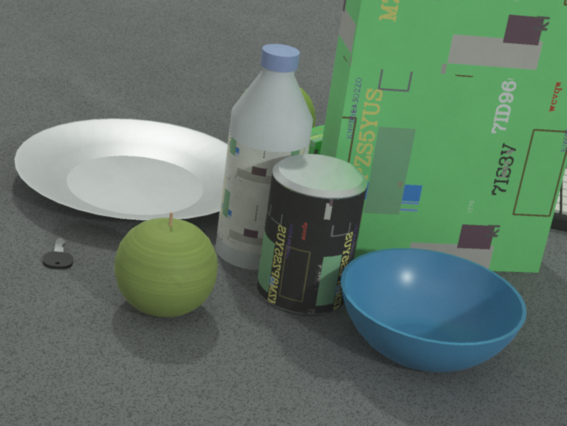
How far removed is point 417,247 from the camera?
0.991 m

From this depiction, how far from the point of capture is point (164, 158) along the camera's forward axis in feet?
3.695

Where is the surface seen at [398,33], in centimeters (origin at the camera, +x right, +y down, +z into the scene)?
(9.0, -14.0, 89.8)

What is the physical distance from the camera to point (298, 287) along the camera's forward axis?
2.920ft

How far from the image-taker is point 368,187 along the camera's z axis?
956mm

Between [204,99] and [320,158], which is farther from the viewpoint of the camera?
[204,99]

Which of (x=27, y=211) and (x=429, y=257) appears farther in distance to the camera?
(x=27, y=211)

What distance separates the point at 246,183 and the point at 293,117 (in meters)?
0.066

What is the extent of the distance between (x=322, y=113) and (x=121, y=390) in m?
0.589

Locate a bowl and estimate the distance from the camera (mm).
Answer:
(431, 308), 921 mm

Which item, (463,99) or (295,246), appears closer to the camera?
(295,246)

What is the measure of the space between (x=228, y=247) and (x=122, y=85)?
40.6cm

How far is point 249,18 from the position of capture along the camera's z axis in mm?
1595

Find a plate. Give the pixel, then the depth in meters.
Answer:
[126,168], 1.097 meters

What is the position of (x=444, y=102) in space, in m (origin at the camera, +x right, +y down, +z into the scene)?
(0.130, -0.089, 0.932)

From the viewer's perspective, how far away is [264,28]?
61.57 inches

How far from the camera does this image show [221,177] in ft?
3.579

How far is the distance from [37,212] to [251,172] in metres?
0.207

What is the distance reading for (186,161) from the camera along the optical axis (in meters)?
1.122
